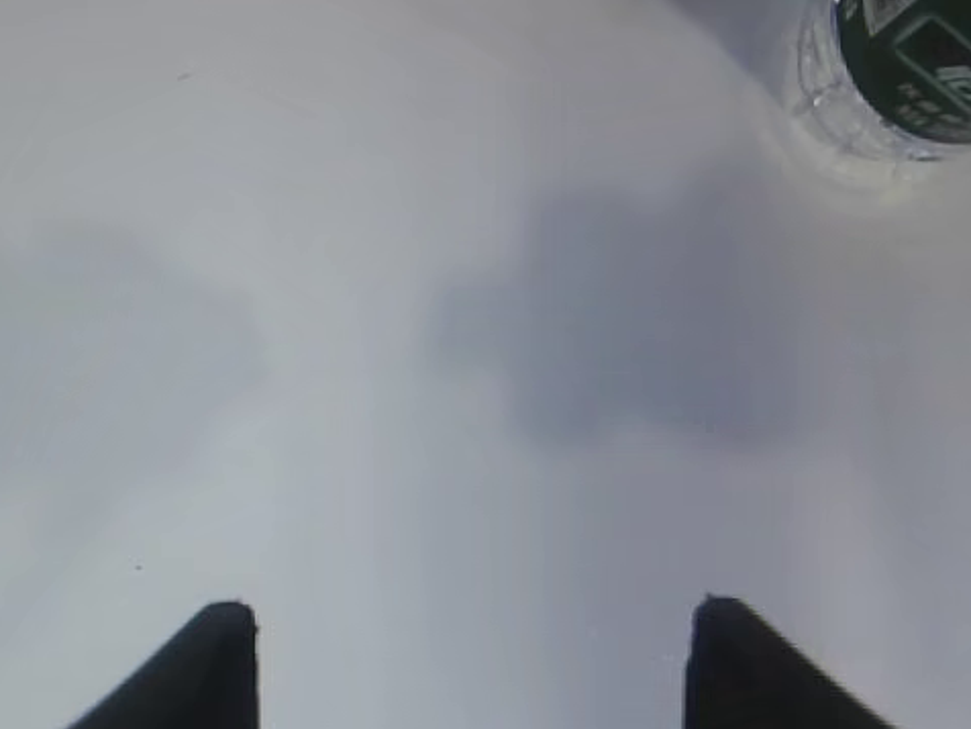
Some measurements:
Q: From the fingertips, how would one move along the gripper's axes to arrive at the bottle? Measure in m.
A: 0.096 right, 0.066 up, 0.123 forward
